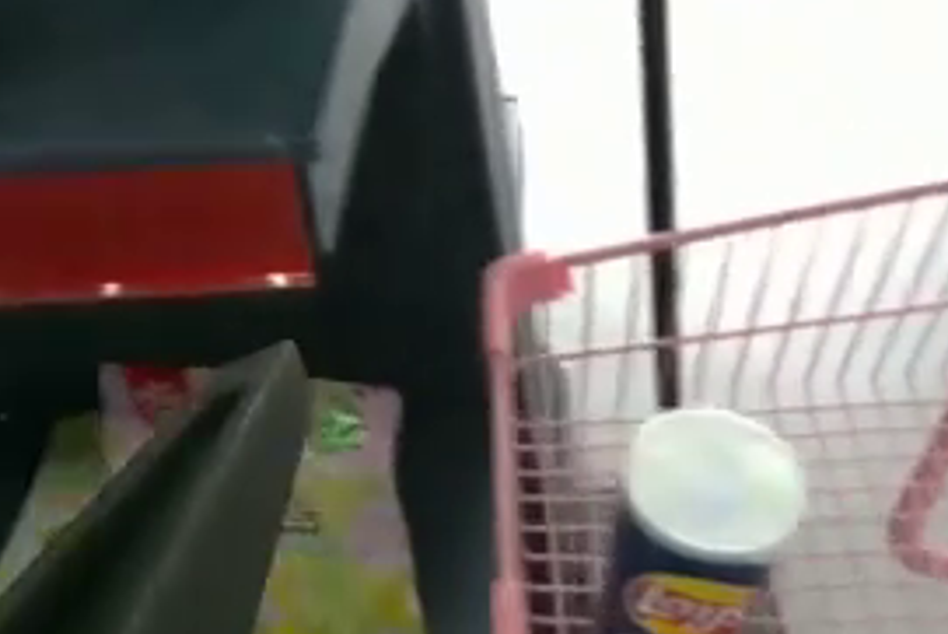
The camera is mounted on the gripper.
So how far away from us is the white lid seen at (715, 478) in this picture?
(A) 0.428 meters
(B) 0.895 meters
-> A
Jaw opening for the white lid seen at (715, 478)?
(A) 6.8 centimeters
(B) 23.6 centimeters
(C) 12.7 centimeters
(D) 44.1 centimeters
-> A
